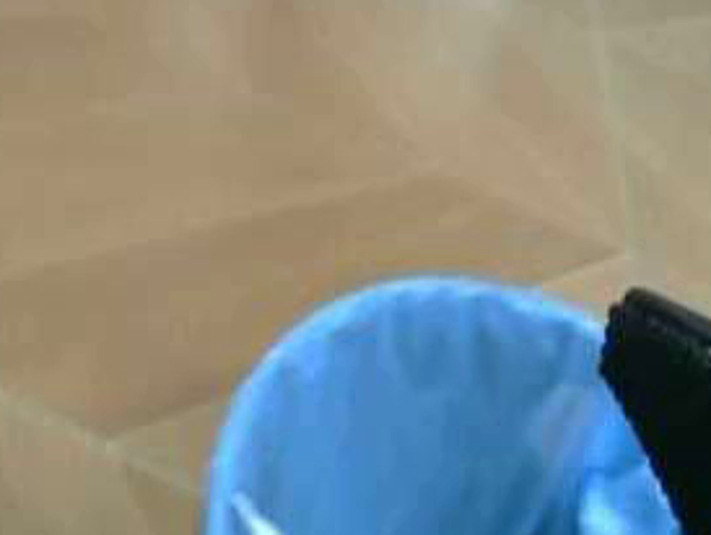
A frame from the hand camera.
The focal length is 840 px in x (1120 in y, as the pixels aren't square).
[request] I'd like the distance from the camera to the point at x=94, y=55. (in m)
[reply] 0.804 metres
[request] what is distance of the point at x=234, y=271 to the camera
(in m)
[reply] 0.678 metres
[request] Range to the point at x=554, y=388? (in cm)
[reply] 33.4 centimetres
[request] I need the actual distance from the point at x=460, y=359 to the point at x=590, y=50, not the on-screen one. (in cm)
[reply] 88.7 centimetres
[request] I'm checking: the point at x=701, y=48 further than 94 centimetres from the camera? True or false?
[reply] true
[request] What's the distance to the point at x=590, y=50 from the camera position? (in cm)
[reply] 114.8 centimetres
